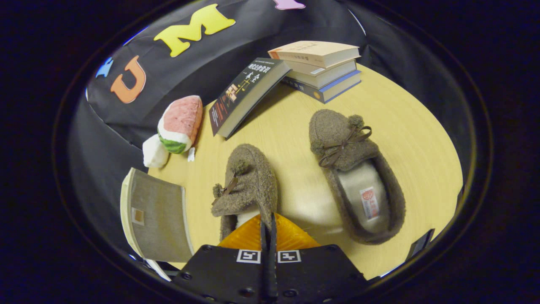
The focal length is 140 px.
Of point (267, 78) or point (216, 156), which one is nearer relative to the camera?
point (267, 78)

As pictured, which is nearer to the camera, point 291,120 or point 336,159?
point 336,159

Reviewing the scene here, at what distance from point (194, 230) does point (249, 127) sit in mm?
330

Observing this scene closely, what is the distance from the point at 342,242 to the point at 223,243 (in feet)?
0.521

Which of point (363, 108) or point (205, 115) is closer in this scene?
point (363, 108)

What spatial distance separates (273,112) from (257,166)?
0.225 metres

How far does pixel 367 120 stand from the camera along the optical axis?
21.5 centimetres

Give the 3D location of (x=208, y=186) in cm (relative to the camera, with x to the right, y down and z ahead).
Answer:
(-15.1, 8.5, 28.2)

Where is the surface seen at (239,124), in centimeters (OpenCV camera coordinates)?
(-9.4, -9.4, 35.9)

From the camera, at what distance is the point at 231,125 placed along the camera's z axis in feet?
1.045

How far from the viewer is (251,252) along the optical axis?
0.201ft

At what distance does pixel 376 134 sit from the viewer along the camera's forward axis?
0.636 feet

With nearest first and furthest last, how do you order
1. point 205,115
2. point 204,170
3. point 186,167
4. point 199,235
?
1. point 199,235
2. point 204,170
3. point 186,167
4. point 205,115

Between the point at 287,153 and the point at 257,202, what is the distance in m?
0.139

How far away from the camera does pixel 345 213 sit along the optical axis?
0.495ft

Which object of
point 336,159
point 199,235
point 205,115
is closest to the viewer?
point 336,159

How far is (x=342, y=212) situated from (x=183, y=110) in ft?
1.741

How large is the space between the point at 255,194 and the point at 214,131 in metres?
0.260

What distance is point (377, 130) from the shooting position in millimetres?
195

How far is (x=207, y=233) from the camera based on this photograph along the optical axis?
21.3 cm

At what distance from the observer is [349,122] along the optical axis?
0.527 ft

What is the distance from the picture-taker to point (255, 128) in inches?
12.74

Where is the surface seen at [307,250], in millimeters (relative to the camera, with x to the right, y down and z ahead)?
(21, 68, 61)
